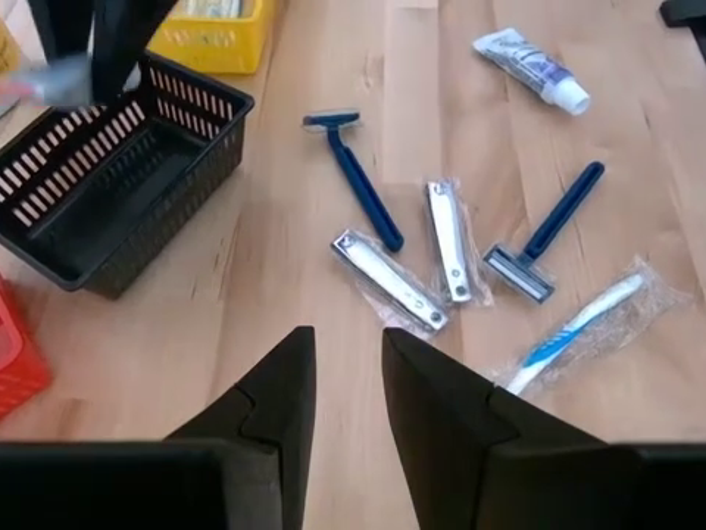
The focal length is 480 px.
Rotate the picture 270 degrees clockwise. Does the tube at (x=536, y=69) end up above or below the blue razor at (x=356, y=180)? Above
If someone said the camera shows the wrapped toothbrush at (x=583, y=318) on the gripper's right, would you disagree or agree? Agree
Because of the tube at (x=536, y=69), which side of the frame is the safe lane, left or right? Left
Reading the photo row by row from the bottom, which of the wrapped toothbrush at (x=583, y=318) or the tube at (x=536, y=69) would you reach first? The wrapped toothbrush
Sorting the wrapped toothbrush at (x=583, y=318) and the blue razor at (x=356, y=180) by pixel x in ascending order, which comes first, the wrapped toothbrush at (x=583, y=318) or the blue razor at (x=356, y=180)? The blue razor
